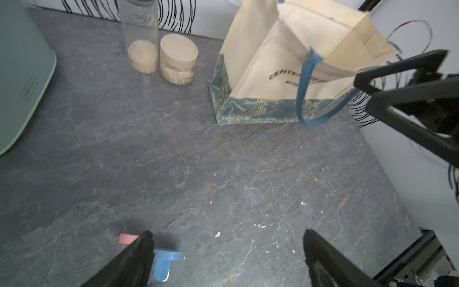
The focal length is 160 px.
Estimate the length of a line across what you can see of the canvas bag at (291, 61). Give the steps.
Real span ≈ 36.1 cm
Opposite edges: (217, 61), (382, 63)
Apparent span = √((382 - 217)² + (63 - 61)²) = 165 px
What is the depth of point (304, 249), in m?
0.095
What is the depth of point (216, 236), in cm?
29.1
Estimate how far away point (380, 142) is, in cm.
61.3
